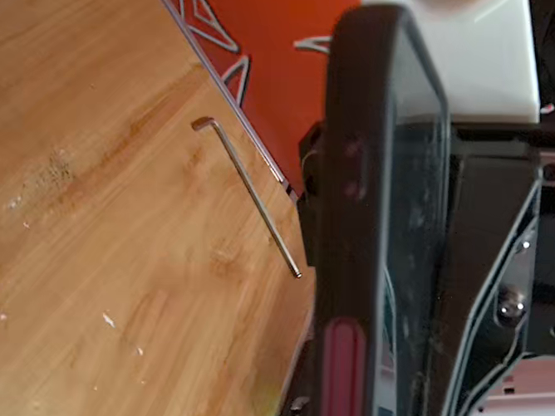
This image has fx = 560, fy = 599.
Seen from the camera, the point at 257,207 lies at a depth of 61.0cm.
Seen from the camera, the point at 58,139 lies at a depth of 43.2cm.
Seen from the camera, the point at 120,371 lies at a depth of 40.3cm.
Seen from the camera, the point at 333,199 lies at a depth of 7.6cm.
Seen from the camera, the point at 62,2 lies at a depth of 48.3cm.
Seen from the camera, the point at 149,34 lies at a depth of 55.9cm.
